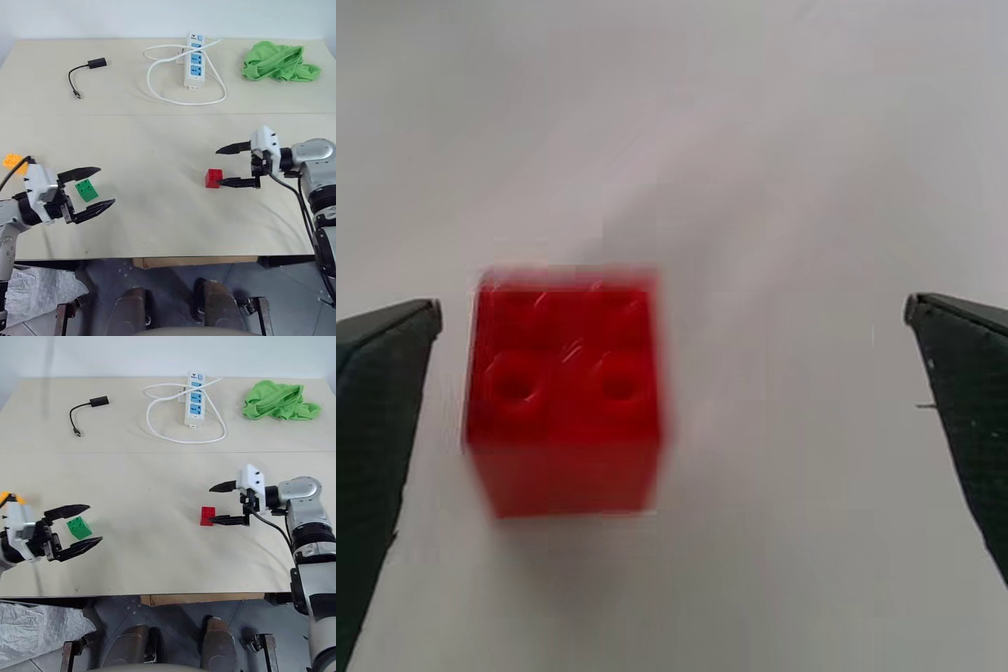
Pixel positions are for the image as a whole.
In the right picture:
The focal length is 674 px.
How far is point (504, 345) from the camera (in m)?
0.109
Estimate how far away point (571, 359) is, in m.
0.108
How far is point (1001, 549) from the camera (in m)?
0.079
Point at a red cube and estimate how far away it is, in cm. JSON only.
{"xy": [566, 389], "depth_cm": 10.5}
